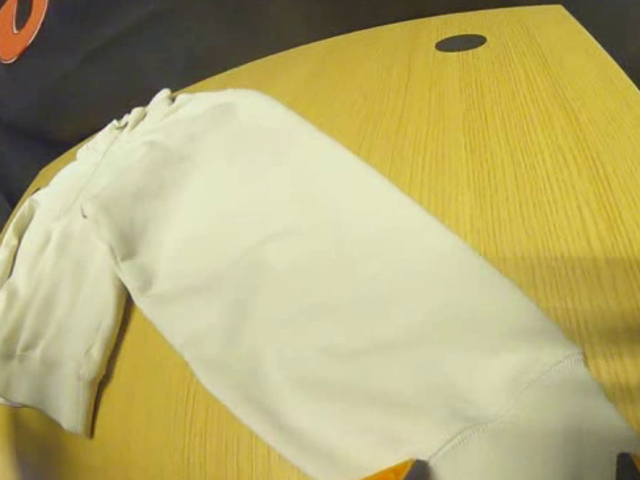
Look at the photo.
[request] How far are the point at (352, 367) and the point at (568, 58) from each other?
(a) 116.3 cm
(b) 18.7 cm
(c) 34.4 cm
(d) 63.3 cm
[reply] c
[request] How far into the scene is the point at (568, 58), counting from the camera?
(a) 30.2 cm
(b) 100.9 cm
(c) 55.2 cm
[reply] a
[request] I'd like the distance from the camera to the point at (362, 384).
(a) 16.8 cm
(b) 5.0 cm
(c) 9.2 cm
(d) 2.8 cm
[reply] a
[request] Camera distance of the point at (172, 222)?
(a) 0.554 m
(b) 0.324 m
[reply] b
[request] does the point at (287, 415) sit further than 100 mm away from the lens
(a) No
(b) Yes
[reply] b
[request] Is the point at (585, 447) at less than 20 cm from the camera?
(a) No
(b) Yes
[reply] b
